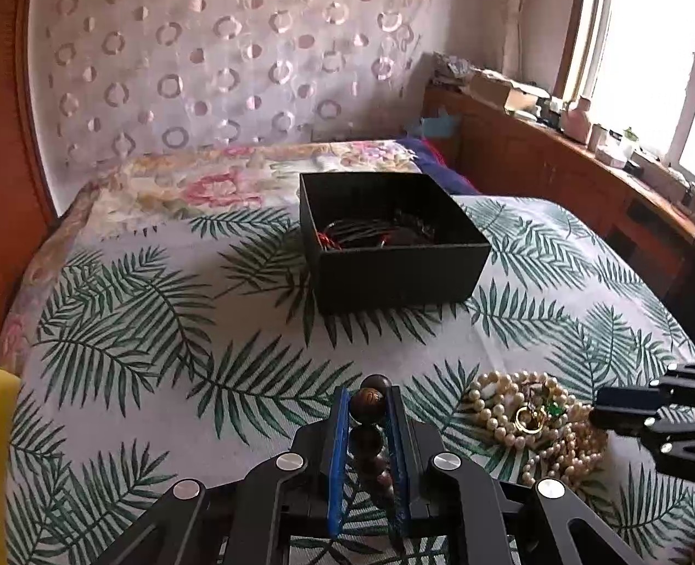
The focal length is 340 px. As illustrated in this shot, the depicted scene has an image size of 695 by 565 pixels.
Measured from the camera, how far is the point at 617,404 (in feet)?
0.565

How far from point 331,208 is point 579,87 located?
2.043 metres

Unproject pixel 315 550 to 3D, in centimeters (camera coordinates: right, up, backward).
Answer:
(-1.8, -12.9, -12.5)

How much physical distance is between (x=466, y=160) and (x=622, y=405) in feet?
6.141

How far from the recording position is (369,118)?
1.979 metres

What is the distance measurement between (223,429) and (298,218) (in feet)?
0.742

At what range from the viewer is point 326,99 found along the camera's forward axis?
183.5 centimetres

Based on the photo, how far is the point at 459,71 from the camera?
171.1 cm

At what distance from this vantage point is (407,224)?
31.9cm

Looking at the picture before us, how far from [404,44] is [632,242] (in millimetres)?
1687

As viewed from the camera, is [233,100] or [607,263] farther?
[233,100]

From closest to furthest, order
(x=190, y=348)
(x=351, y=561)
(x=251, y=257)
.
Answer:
1. (x=351, y=561)
2. (x=190, y=348)
3. (x=251, y=257)

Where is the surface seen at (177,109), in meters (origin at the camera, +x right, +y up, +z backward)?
(-0.968, 0.993, -1.556)

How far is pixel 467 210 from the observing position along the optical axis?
15.40 inches

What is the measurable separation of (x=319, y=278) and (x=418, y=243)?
0.373 feet

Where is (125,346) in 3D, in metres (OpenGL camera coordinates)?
(-0.164, -0.042, -0.207)

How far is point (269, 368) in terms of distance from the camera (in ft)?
0.677

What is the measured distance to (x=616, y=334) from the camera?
0.252m

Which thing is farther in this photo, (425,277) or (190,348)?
(425,277)

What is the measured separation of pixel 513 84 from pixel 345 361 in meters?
1.785

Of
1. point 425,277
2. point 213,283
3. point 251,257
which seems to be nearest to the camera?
point 425,277

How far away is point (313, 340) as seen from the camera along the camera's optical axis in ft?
0.743

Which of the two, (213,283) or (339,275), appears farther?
(213,283)
